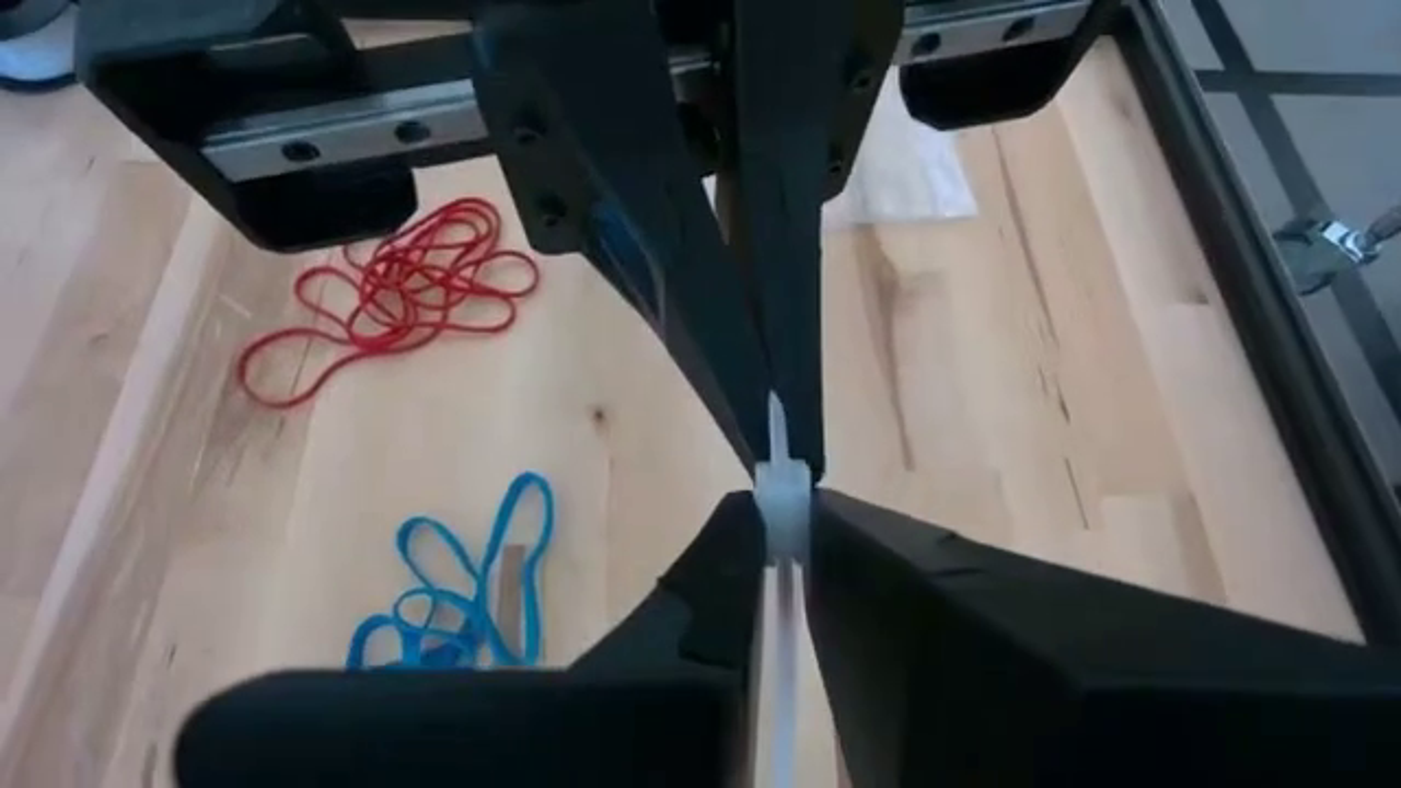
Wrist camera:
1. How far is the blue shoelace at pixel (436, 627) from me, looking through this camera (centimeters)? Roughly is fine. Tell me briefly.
Somewhere near 28 cm.
